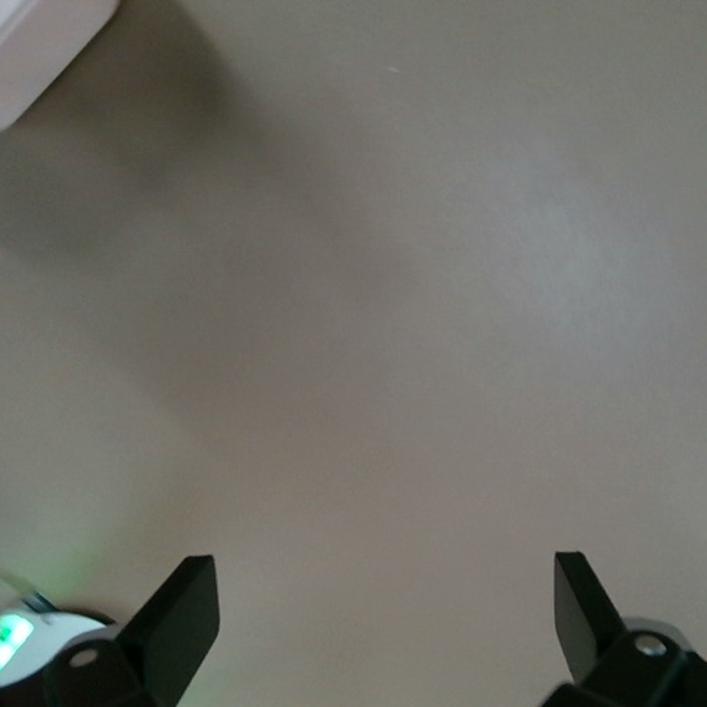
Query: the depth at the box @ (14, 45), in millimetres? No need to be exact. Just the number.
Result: 340
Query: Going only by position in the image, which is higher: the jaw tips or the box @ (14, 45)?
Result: the box @ (14, 45)
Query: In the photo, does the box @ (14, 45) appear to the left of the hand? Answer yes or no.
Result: yes
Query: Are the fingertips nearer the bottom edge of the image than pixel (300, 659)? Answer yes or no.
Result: no
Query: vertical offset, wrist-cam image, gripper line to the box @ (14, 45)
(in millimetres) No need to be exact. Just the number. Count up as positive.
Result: 225
